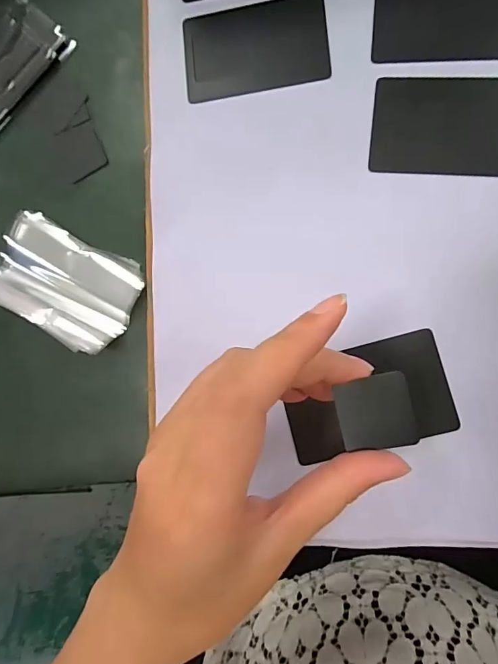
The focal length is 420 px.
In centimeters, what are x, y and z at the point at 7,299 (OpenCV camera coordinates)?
(-15.0, -2.1, 27.7)

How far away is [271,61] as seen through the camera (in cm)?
24.1

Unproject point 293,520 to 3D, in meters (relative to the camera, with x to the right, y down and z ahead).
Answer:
(0.017, 0.070, 0.158)

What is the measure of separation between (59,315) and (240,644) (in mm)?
277

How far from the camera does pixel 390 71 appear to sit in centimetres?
22.3

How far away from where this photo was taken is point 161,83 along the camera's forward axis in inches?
9.95

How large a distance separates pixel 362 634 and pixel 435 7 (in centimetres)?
39.4

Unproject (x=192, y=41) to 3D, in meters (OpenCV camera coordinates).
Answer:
(-0.033, -0.175, 0.250)

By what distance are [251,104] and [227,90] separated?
17 millimetres

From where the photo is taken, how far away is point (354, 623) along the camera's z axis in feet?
0.971

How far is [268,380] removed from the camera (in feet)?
0.414

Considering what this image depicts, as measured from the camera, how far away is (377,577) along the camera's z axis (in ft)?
1.030

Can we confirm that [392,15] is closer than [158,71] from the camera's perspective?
Yes

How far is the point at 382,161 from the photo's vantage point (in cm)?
22.2

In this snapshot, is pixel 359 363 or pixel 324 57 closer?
pixel 359 363

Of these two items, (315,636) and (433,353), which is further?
(315,636)

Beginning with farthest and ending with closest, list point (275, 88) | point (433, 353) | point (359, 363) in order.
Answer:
1. point (275, 88)
2. point (433, 353)
3. point (359, 363)

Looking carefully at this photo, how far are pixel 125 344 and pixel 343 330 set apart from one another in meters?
0.133

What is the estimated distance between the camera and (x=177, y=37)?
0.251m

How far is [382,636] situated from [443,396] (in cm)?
19.0

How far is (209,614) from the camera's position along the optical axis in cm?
15.4

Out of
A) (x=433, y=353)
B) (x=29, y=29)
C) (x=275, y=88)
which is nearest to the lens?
(x=433, y=353)

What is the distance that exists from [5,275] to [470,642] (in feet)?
1.299
